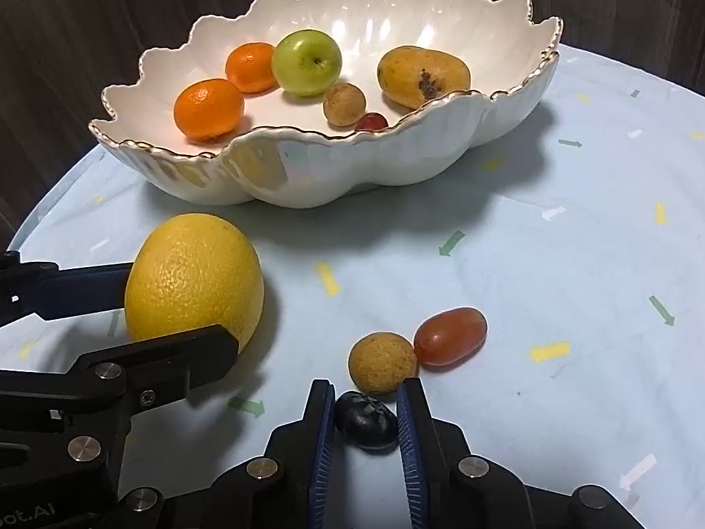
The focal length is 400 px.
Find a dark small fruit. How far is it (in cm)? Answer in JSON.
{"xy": [363, 417], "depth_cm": 11.4}
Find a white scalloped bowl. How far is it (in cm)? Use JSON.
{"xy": [287, 159], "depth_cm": 12.8}
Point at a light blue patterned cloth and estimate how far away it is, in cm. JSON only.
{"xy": [635, 206], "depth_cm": 16.8}
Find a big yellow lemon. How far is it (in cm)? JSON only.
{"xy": [196, 268], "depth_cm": 12.2}
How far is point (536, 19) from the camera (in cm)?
37.3
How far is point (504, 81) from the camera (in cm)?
20.6
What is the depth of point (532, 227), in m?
0.170
